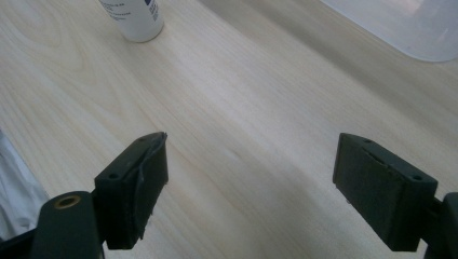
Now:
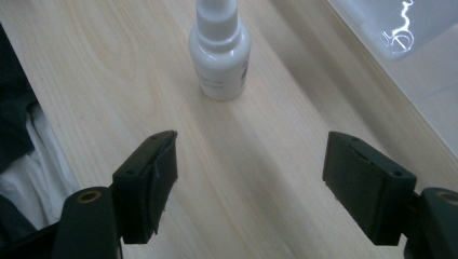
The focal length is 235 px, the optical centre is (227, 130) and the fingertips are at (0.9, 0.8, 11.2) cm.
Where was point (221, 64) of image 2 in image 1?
out of view
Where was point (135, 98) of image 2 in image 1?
[63, 60]
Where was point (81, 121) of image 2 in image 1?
[12, 91]
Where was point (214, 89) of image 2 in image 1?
[125, 20]
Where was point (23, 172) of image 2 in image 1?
out of view
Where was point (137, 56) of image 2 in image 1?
[61, 25]
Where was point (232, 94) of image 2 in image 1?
[151, 31]
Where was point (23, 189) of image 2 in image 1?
out of view
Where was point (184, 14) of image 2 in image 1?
out of view
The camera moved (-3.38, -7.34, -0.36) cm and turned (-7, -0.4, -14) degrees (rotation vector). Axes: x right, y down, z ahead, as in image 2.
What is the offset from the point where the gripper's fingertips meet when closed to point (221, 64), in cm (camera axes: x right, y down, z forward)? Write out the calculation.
Match in image 1: out of view, so can't triangulate
Depth by eye ≈ 11.1 cm
Right of the camera = (x - centre x) * depth / focal length = (221 - 227) * 11.1 / 235 = -0.3 cm
Down from the camera = (y - centre y) * depth / focal length = (64 - 130) * 11.1 / 235 = -3.1 cm
From the fingertips = (right, down, depth) - fingertips = (-0.3, -3.1, 11.1) - (0.9, 0.8, 11.2) = (-1.2, -3.9, -0.1) cm
Would the fingertips close on that exact spot? no
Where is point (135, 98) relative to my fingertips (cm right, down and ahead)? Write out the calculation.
Match in image 1: (63, 60)
Lens distortion: small
With the camera's turn undone = (63, 60) rotated by (7, 0.4, 14) degrees = (83, -12)
Parallax in y = -12 - 98 = -110 px
Pixels from centre = -12 - 130 = -142 px
Depth = (focal length * move down - pixels from centre * move ahead) / parallax = (235 * (-7.34) - (-142) * (-0.36)) / (-110) = (-1724.9 - 51.12) / (-110) = -1776.02 / (-110) = 16.1 cm
Right of the camera = (x - centre x) * depth / focal length = (135 - 227) * 16.1 / 235 = -6.3 cm
Down from the camera = (y - centre y) * depth / focal length = (98 - 130) * 16.1 / 235 = -2.2 cm
From the fingertips = (right, down, depth) - fingertips = (-6.3, -2.2, 16.1) - (0.9, 0.8, 11.2) = (-7.2, -3.0, 4.9) cm
Would the fingertips close on that exact spot? no
